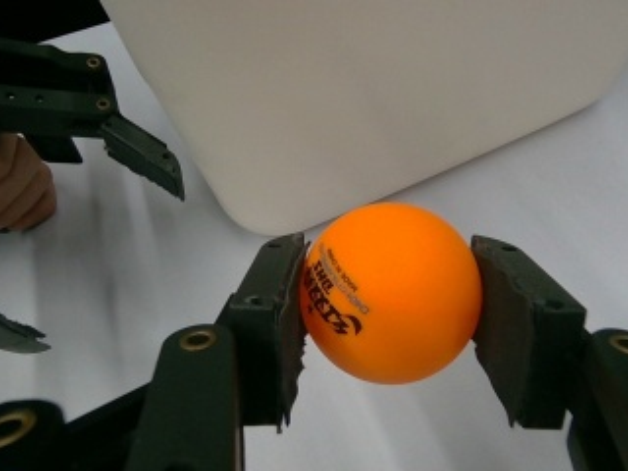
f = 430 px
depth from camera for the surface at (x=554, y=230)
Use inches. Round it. 8 inches
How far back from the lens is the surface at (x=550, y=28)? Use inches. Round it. 7 inches
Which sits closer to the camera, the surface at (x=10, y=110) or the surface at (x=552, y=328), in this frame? The surface at (x=552, y=328)
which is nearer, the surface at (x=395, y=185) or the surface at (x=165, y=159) The surface at (x=165, y=159)
